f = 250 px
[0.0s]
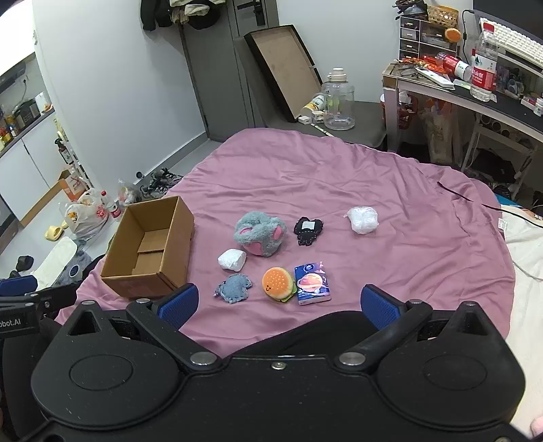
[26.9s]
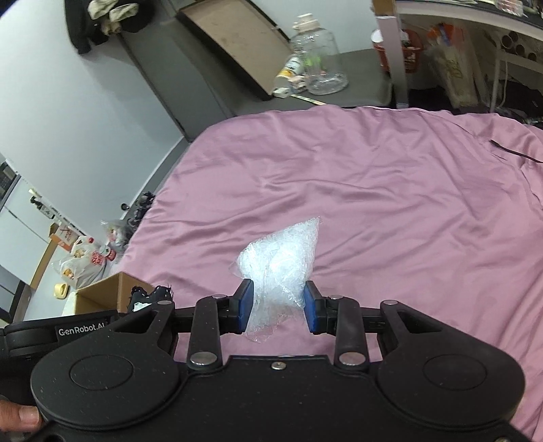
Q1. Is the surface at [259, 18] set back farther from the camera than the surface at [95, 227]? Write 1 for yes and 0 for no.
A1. 0

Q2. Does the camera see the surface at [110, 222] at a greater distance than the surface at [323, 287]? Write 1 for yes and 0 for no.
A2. 1

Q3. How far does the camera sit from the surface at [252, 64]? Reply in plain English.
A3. That's 651 mm.

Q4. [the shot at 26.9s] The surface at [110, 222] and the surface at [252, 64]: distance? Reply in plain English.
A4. That's roughly 1027 mm.

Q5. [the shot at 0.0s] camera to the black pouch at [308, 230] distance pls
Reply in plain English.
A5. 486 mm.

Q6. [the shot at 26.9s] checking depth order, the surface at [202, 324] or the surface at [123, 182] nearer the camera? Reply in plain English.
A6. Pretty sure it's the surface at [202, 324].

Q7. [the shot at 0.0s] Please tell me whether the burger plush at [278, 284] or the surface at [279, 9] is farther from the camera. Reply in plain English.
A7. The surface at [279, 9] is the more distant one.

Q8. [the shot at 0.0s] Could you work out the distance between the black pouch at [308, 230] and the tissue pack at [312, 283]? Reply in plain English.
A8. They're about 122 mm apart.

